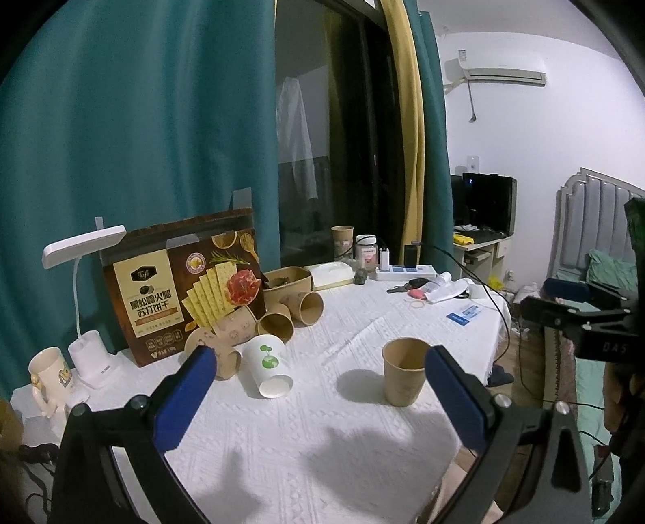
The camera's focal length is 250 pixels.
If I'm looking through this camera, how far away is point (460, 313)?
53.1cm.

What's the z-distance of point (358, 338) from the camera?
48.3cm.

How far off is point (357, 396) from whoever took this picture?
33.7cm.

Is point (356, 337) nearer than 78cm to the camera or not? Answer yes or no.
Yes.

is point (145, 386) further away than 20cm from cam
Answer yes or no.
Yes.

